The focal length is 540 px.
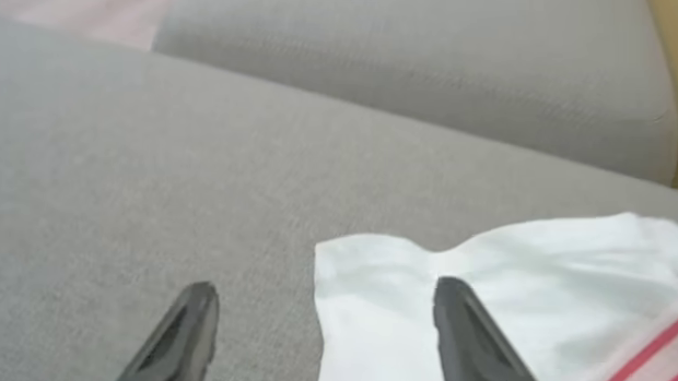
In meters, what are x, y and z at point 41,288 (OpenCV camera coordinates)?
(-0.126, 0.041, 0.220)

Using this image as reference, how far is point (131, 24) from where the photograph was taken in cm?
132.4

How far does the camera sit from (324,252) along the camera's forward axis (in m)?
0.232

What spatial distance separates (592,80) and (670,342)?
1.363 feet

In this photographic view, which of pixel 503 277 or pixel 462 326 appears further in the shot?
pixel 503 277

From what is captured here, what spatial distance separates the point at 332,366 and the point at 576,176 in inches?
9.40

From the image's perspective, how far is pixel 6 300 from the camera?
21.4 centimetres

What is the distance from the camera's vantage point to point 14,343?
199 millimetres

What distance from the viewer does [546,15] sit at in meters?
0.600

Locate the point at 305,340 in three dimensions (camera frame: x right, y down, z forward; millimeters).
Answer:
(-13, 60, 212)

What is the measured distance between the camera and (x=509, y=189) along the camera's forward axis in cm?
32.1

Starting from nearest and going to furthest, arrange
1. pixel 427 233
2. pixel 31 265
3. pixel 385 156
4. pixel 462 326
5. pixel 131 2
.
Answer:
pixel 462 326 → pixel 31 265 → pixel 427 233 → pixel 385 156 → pixel 131 2

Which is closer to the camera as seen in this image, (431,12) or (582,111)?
(582,111)

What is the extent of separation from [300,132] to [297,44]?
0.234m

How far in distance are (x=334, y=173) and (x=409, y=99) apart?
24.2cm

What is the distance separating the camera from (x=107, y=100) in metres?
0.350

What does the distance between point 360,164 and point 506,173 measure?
0.301ft

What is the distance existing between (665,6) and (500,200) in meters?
0.626

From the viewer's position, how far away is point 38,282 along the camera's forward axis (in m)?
0.223

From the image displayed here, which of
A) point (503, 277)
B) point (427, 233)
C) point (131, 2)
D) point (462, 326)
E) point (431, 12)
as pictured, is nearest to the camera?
point (462, 326)

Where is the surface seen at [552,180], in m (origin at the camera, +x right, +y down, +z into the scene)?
(0.131, -0.005, 0.340)

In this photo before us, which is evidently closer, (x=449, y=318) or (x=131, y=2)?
(x=449, y=318)

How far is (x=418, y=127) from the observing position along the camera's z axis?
0.379 metres
